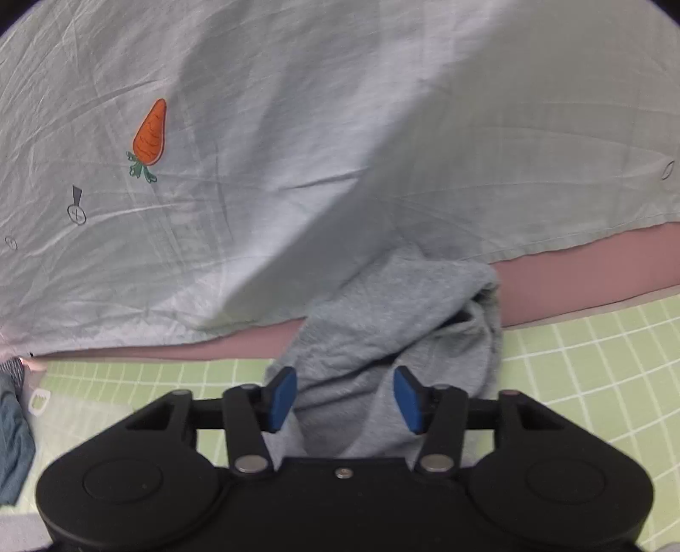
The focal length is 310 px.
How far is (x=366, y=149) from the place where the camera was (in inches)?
6.45

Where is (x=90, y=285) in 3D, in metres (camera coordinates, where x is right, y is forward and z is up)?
(-0.318, 0.298, 0.010)

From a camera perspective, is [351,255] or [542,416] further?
[351,255]

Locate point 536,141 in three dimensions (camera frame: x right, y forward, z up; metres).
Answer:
(0.134, 0.175, 0.107)

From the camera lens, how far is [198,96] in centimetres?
15.0

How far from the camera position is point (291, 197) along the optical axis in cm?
19.6

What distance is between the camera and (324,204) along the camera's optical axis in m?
0.19

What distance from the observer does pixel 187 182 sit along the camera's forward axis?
197 millimetres

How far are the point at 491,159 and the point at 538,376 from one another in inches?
6.79

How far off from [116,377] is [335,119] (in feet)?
1.33

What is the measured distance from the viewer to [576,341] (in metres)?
0.23

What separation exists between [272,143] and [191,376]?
25.5cm

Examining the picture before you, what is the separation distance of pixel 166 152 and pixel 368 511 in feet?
0.75

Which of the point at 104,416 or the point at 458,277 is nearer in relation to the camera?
the point at 458,277

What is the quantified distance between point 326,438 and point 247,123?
217 mm

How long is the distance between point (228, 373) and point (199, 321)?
0.06 metres

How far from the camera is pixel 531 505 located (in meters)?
0.04

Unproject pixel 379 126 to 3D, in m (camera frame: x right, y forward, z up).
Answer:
(0.017, 0.154, 0.090)

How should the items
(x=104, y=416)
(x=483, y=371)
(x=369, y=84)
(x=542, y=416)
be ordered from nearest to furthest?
(x=542, y=416)
(x=369, y=84)
(x=483, y=371)
(x=104, y=416)

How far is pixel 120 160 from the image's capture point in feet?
0.60

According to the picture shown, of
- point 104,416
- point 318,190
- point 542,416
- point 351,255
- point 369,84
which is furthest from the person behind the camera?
point 104,416

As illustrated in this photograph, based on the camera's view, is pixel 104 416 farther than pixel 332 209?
Yes

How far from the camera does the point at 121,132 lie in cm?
16.4
